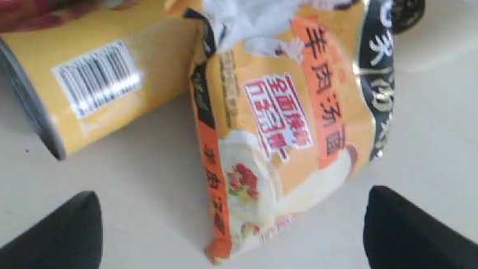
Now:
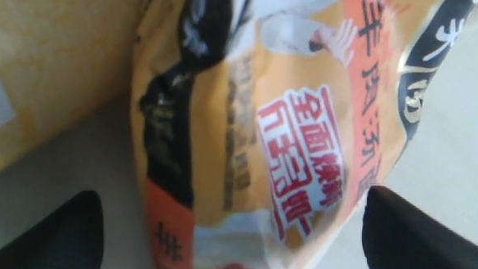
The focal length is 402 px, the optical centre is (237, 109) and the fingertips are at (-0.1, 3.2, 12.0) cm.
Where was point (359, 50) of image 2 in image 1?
[307, 54]
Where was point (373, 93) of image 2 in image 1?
[326, 82]
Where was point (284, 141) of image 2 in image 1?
[265, 102]
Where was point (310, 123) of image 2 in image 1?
[281, 94]
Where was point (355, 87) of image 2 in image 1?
[308, 75]
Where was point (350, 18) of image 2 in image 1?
[297, 37]
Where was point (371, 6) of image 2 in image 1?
[314, 30]
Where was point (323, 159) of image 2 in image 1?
[292, 116]
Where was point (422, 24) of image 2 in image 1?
[357, 41]
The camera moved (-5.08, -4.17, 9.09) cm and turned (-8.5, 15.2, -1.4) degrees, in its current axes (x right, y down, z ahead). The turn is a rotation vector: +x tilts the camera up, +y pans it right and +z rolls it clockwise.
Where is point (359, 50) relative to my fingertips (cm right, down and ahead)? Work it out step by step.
In image 1: (307, 54)
Lens distortion: small
Corrected for the turn = (307, 54) rotated by (8.5, -15.2, 1.4) degrees = (202, -7)
Parallax in x = 202 - 359 = -157 px
Pixels from centre = 202 - 237 = -35 px
Depth = (focal length × move right - pixels from centre × move ahead) / parallax = (402 × (-5.08) - (-35) × 9.09) / (-157) = (-2042.16 - (-318.15)) / (-157) = -1724.01 / (-157) = 11.0 cm
Right of the camera = (x - centre x) × depth / focal length = (359 - 237) × 11.0 / 402 = 3.3 cm
Down from the camera = (y - centre y) × depth / focal length = (50 - 109) × 11.0 / 402 = -1.6 cm
Offset = (right, down, depth) - fingertips = (3.3, -1.6, 11.0) - (-0.1, 3.2, 12.0) = (3.4, -4.8, -1.0) cm
If I closed now, would that point be between the fingertips? no
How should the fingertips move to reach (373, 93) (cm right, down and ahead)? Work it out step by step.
In image 1: (326, 82)
Lens distortion: small
Corrected for the turn = (326, 82) rotated by (8.5, -15.2, 1.4) degrees = (220, 23)
Parallax in x = 220 - 373 = -153 px
Pixels from centre = 220 - 237 = -17 px
Depth = (focal length × move right - pixels from centre × move ahead) / parallax = (402 × (-5.08) - (-17) × 9.09) / (-153) = (-2042.16 - (-154.53)) / (-153) = -1887.63 / (-153) = 12.3 cm
Right of the camera = (x - centre x) × depth / focal length = (373 - 237) × 12.3 / 402 = 4.2 cm
Down from the camera = (y - centre y) × depth / focal length = (93 - 109) × 12.3 / 402 = -0.5 cm
Offset = (right, down, depth) - fingertips = (4.2, -0.5, 12.3) - (-0.1, 3.2, 12.0) = (4.3, -3.7, 0.3) cm
If I closed now, would that point be between the fingertips? no
